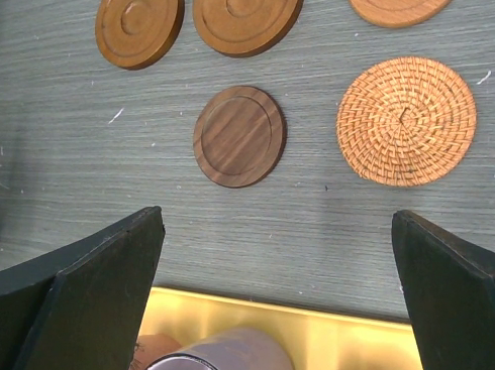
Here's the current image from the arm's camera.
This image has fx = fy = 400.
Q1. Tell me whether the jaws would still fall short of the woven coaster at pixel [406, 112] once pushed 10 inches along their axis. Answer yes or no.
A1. no

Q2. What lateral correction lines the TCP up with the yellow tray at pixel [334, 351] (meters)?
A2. right by 0.042

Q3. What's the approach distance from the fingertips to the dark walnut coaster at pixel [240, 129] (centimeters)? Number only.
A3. 16.5

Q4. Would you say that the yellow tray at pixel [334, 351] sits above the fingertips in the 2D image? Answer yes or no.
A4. no

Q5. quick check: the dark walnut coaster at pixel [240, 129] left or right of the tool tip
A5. left

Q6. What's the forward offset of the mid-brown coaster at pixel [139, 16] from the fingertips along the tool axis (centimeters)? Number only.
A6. 29.9

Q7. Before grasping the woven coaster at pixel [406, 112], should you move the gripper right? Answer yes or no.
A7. yes

